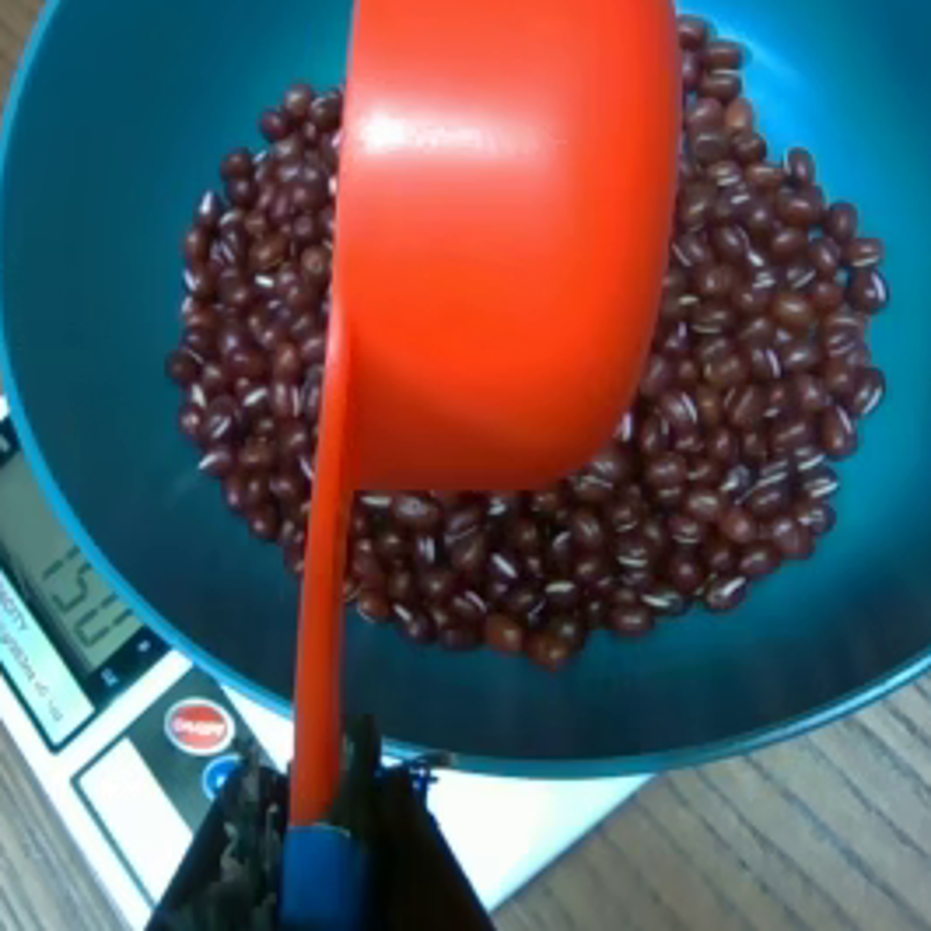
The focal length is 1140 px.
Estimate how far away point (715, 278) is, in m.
0.200
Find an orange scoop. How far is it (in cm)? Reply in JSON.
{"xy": [512, 68], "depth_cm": 9.4}
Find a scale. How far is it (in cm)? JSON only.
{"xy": [124, 722], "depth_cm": 24.1}
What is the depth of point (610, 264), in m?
0.095
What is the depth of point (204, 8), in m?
0.203
